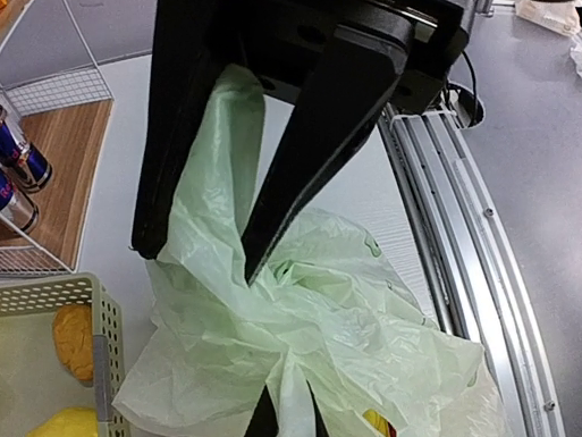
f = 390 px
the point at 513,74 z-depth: 22.1 in
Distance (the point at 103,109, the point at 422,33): 22.7 in
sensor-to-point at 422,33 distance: 4.0 in
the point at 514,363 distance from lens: 13.8 in
